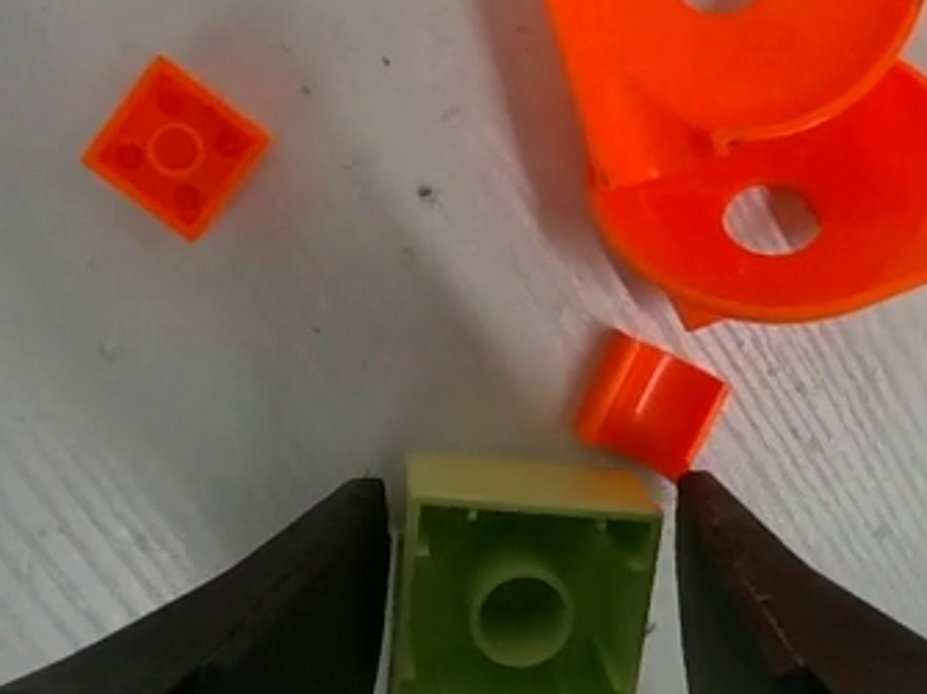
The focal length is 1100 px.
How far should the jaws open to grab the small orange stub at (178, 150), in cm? approximately 1.6 cm
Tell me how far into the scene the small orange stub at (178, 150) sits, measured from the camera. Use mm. approximately 128 mm
